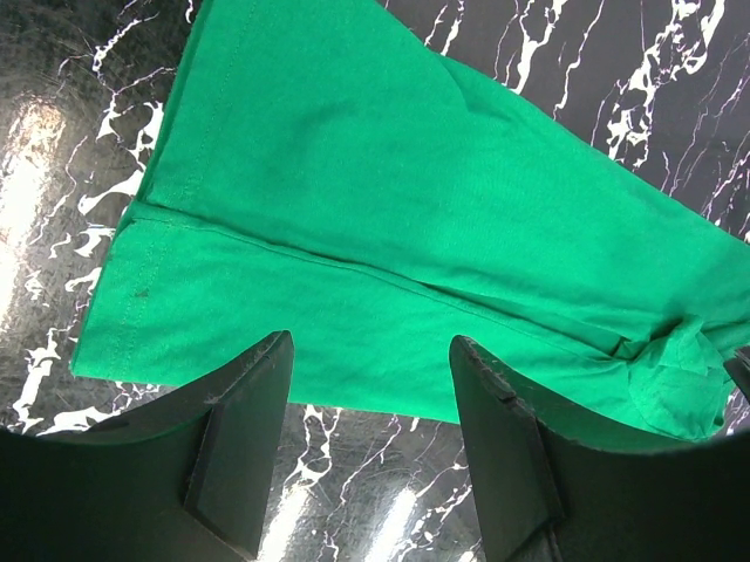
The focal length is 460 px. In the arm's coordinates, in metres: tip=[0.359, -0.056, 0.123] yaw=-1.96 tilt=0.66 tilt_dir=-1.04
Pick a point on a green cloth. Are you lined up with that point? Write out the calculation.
Green cloth: at (353, 193)
Spot straight below the gripper: (285, 255)
Offset right in the image ≈ 0.038 m
Offset up in the image ≈ 0.031 m
Image right, in the arm's axes = (cos(yaw), sin(yaw)) = (cos(-1.96), sin(-1.96)) = (-0.379, -0.925)
Image up, in the arm's axes = (-sin(yaw), cos(yaw)) = (0.925, -0.379)
Move = offset right × image right + offset up × image up = 0.038 × (-0.379, -0.925) + 0.031 × (0.925, -0.379) = (0.014, -0.047) m
Goal = tip + move = (0.359, -0.056) + (0.014, -0.047) = (0.373, -0.103) m
Distance to move = √(0.014² + (-0.047)²) = 0.049 m
Lined up (within 0.02 m)? 0.049 ≥ 0.02, so no
